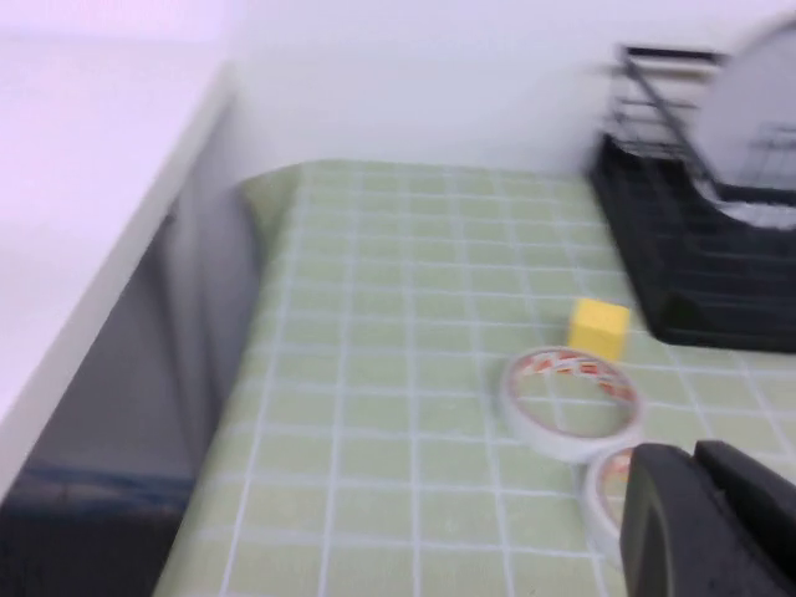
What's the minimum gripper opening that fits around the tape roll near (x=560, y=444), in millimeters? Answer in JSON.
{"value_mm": 93}
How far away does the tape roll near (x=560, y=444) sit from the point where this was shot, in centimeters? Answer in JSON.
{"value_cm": 46.3}
